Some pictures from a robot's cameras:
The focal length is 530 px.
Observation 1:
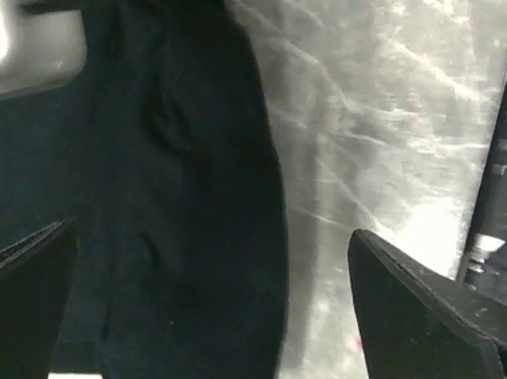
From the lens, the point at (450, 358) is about 83 millimeters away.
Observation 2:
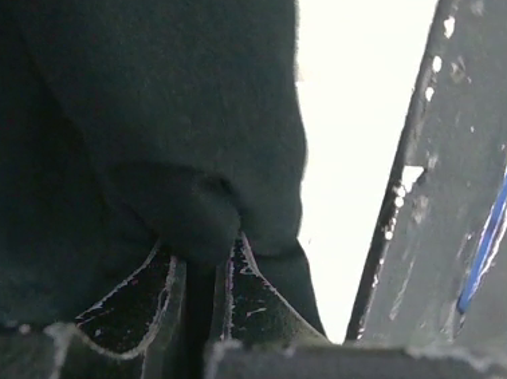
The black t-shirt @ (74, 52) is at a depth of 114 millimeters.
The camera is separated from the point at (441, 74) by 198 millimeters.
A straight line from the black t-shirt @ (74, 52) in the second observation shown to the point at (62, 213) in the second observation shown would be 46 millimeters long.
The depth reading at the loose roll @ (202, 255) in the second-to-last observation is 232 millimeters.
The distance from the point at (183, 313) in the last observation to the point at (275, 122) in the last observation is 60 millimeters.
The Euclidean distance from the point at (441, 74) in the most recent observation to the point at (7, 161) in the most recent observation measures 154 millimeters.
